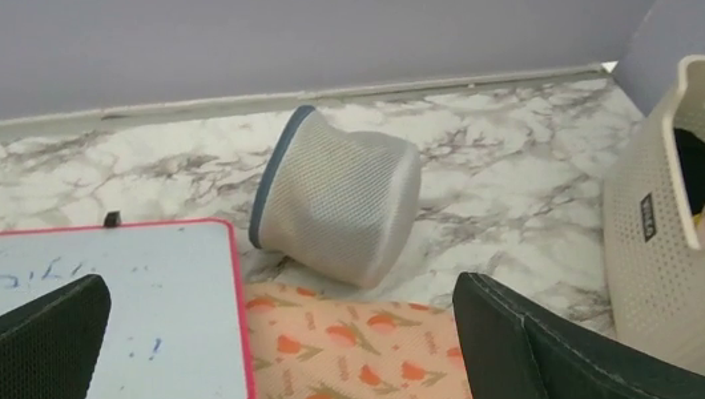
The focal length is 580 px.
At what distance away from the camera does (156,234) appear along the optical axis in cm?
57.2

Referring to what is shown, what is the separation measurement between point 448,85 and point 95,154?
0.522 metres

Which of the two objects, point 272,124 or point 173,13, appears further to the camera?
point 272,124

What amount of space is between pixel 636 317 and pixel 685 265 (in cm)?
9.5

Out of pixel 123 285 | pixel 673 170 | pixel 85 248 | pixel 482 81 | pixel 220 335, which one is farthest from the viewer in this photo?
pixel 482 81

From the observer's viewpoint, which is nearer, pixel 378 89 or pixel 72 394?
pixel 72 394

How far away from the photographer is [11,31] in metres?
0.613

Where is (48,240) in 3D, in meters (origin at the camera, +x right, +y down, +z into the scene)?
(-0.304, 0.040, 0.551)

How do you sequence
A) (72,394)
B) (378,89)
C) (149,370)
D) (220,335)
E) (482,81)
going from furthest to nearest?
(482,81), (378,89), (220,335), (149,370), (72,394)

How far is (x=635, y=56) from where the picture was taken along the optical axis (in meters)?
1.004

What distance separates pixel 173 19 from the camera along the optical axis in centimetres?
67.3

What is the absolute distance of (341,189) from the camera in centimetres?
54.2

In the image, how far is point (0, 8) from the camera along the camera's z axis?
0.589m

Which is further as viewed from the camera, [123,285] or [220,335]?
[123,285]

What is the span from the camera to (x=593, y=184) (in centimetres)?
81.8

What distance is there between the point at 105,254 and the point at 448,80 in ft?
1.910

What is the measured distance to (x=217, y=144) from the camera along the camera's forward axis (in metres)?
0.735

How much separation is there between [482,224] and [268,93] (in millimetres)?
343

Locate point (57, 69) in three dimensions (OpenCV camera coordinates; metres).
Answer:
(-0.355, -0.156, 0.670)

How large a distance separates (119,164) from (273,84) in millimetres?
243

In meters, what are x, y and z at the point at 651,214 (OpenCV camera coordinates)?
(0.319, 0.017, 0.641)

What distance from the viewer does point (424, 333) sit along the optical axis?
0.566 meters

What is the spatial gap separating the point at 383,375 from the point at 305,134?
23.8 cm
